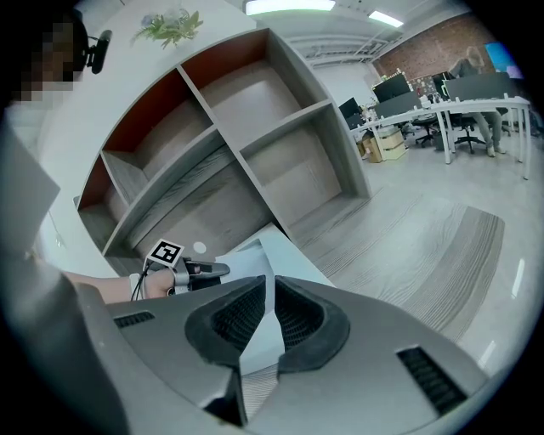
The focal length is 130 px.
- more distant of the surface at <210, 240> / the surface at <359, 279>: The surface at <210, 240>.
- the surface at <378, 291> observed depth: 13.6 centimetres.
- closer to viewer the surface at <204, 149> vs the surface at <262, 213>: The surface at <204, 149>.
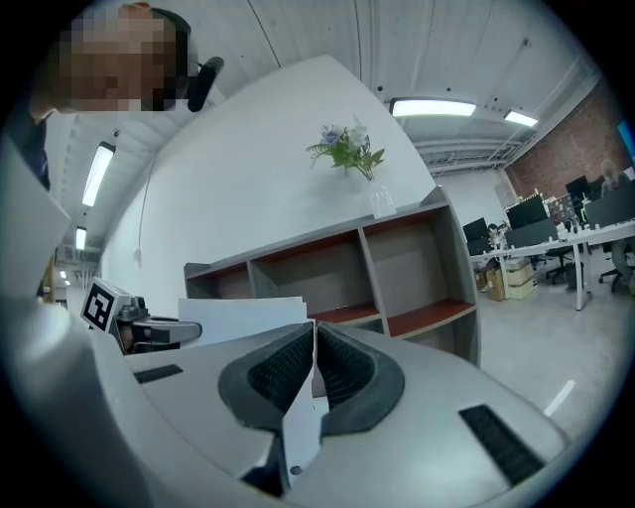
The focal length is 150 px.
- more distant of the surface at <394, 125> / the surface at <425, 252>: The surface at <394, 125>.
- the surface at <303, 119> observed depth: 58.8 centimetres.
